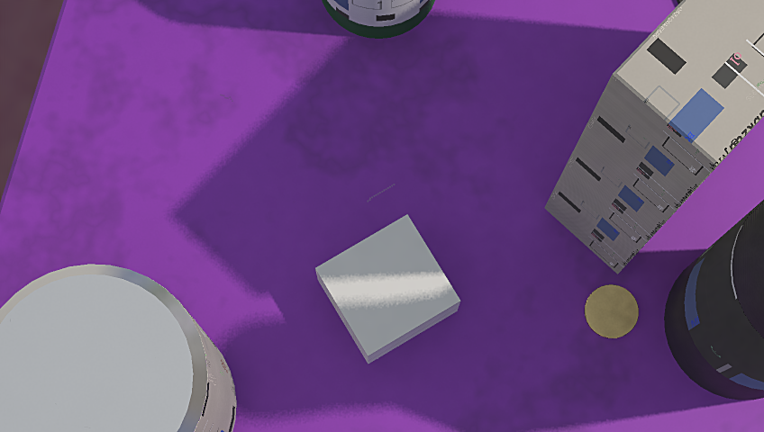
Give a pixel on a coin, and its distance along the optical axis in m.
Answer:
[611,311], 0.586 m

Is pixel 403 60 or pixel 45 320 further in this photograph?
pixel 403 60

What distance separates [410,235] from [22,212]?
15.5 cm

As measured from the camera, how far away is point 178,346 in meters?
0.47

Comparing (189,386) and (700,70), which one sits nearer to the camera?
(700,70)

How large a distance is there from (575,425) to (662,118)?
190 mm

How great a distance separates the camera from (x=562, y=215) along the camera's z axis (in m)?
0.58

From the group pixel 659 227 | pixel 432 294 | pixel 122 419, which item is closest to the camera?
pixel 122 419

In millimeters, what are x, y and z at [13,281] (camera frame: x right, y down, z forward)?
(-144, 25, 589)

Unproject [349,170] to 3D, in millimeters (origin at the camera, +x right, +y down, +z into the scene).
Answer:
(-13, -18, 599)

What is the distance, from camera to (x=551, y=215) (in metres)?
0.60

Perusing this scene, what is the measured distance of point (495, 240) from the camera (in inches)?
23.36

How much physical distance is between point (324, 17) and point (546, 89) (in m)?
0.09

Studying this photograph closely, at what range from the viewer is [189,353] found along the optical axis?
0.47 m

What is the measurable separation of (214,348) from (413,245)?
85 millimetres

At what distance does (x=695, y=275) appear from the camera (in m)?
0.54

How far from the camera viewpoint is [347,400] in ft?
1.90

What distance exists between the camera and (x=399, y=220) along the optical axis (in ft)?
1.86
